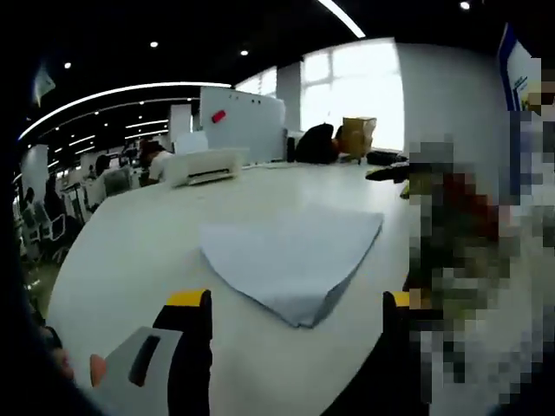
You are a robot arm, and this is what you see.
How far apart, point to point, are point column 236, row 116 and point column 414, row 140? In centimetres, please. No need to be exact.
~209 cm
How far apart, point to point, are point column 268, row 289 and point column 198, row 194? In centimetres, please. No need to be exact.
~52 cm
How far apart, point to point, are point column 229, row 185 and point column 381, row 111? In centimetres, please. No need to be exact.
~241 cm
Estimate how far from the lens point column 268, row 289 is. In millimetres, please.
~187 mm
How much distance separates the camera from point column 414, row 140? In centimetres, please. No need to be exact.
~184 cm
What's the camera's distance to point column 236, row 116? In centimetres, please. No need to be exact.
~123 cm
